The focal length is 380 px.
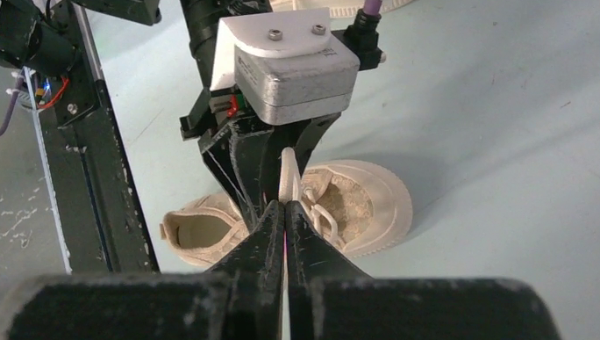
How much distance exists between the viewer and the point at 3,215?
1.758ft

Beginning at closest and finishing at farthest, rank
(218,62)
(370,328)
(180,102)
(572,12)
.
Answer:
1. (370,328)
2. (218,62)
3. (572,12)
4. (180,102)

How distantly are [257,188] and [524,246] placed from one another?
0.262m

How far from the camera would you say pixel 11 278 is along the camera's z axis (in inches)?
20.18

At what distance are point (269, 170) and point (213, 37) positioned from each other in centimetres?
8.6

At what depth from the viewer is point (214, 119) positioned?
0.246m

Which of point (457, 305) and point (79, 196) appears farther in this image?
point (79, 196)

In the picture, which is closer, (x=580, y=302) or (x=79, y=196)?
(x=580, y=302)

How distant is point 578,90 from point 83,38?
62.2 centimetres

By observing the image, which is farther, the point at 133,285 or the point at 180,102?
the point at 180,102

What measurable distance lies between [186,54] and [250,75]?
0.383 metres

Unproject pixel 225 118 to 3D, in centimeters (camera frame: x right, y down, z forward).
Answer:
(-4.2, -2.9, 20.8)

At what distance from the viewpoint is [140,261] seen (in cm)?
46.2

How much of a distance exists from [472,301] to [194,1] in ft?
0.761

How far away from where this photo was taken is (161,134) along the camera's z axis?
48.3 cm

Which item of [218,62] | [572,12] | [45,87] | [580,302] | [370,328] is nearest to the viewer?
[370,328]

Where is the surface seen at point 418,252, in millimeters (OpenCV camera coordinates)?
(116, 81, 376)

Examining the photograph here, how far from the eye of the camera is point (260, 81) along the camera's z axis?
0.143 m

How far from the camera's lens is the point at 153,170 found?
47.8 centimetres

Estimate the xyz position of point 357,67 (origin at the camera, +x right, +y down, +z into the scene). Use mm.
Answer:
(23, -41, 151)

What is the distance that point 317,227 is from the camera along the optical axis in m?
0.358

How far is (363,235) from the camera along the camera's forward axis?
0.346m

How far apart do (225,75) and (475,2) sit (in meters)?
0.335
